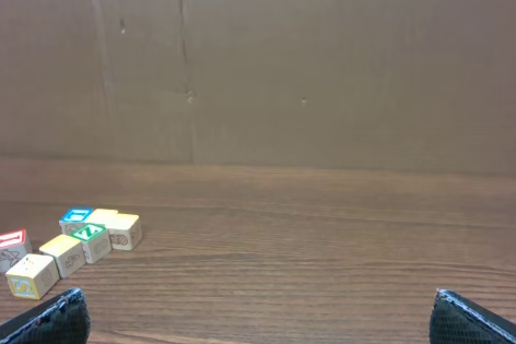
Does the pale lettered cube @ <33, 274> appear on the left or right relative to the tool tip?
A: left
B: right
A: left

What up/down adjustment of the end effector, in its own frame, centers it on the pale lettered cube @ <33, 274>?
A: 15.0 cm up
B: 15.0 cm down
B: 15.0 cm down

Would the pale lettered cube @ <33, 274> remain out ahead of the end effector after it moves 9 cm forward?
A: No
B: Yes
B: Yes

